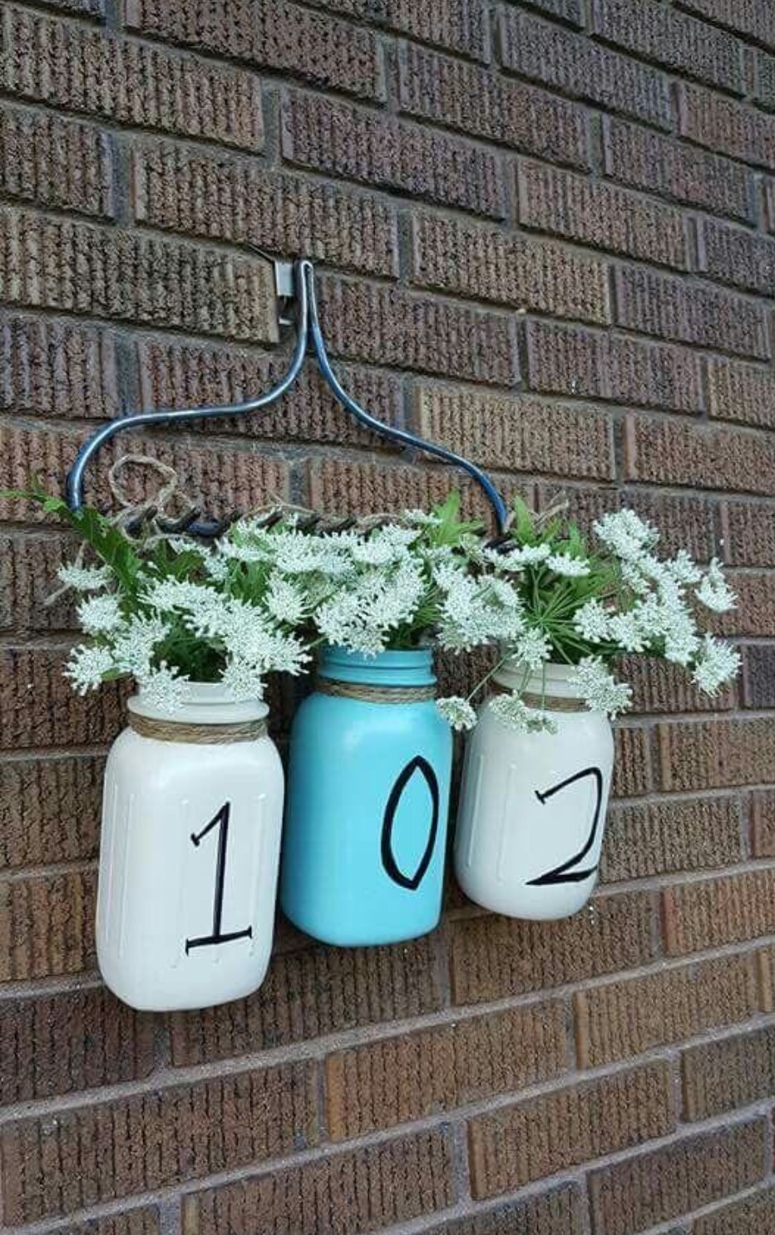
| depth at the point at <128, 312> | 88.5 cm |
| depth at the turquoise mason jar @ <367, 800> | 82.7 cm |
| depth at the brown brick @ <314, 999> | 92.0 cm |
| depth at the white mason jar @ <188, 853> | 77.2 cm |
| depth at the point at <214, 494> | 90.3 cm |
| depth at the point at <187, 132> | 90.6 cm |
